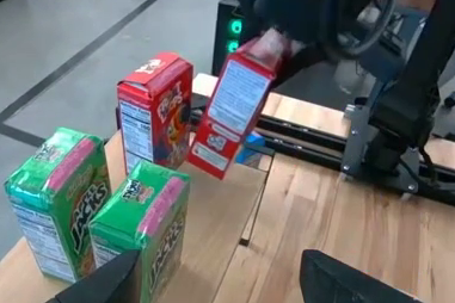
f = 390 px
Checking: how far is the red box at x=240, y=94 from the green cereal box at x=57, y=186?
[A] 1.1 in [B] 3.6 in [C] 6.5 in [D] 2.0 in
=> C
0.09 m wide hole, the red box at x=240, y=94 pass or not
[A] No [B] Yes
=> B
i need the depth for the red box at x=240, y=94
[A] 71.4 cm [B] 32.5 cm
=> B
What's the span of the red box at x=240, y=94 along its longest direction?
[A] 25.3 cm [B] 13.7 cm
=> B
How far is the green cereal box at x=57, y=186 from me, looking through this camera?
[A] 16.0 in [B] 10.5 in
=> B
